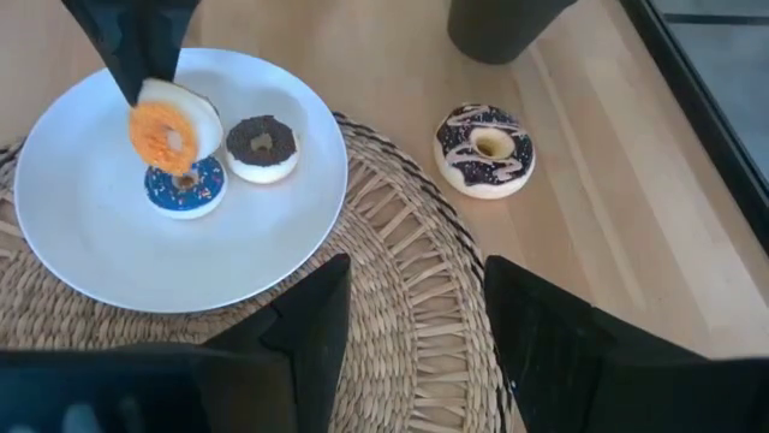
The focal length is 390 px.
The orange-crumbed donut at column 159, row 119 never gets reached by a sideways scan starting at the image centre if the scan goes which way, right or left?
right

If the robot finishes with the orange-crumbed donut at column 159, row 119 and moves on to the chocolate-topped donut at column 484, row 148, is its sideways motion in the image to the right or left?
right

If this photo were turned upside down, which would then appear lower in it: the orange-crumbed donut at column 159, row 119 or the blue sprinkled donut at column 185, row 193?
the orange-crumbed donut

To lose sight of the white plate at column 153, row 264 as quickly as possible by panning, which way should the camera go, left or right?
right

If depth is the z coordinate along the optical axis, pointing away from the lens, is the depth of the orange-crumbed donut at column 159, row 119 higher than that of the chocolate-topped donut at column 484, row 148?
no

